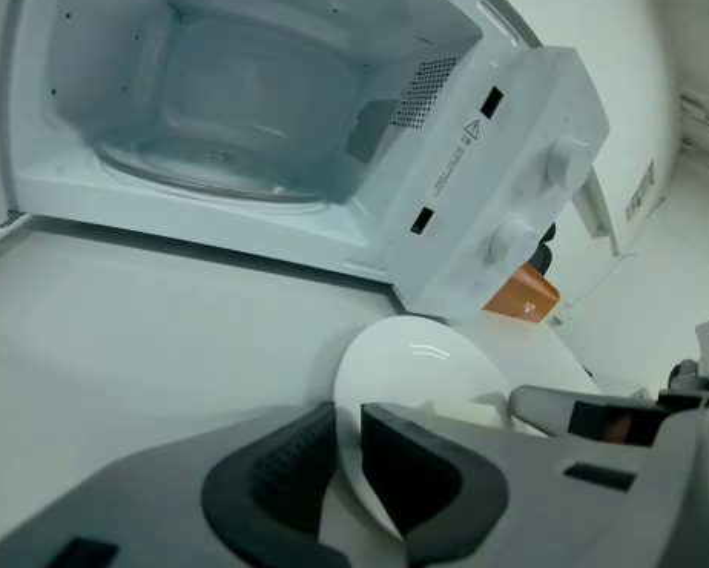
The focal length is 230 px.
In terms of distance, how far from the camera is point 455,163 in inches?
6.08

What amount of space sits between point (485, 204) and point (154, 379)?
0.22m

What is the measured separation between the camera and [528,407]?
4.86 inches

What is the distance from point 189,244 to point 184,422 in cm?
13.9

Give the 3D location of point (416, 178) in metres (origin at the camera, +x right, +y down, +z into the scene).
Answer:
(0.045, -0.076, 0.158)

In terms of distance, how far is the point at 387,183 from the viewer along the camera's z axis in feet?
0.59

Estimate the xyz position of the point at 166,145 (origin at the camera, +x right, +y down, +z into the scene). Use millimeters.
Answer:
(-205, -156, 193)

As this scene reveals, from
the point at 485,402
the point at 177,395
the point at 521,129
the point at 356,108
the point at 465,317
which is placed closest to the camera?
the point at 177,395

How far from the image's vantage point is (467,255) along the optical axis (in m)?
0.17

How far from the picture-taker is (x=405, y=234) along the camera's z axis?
0.19 metres

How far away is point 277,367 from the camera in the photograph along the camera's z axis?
0.396 ft

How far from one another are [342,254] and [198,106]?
0.34 m

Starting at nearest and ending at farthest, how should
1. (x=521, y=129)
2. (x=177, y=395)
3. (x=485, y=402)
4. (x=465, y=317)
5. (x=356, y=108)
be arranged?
(x=177, y=395) → (x=521, y=129) → (x=485, y=402) → (x=465, y=317) → (x=356, y=108)

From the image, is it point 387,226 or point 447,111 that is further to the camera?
point 387,226

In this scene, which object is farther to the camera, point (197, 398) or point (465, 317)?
point (465, 317)

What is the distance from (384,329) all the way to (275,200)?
12.8 centimetres

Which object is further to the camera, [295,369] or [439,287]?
[439,287]

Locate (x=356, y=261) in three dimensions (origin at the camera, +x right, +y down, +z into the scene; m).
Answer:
(0.002, -0.019, 0.192)

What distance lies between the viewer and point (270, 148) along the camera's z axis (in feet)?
1.09

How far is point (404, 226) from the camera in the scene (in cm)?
18.1

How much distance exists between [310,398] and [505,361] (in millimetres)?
243

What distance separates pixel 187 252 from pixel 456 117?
0.22 m

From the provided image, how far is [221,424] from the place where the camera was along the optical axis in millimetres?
85
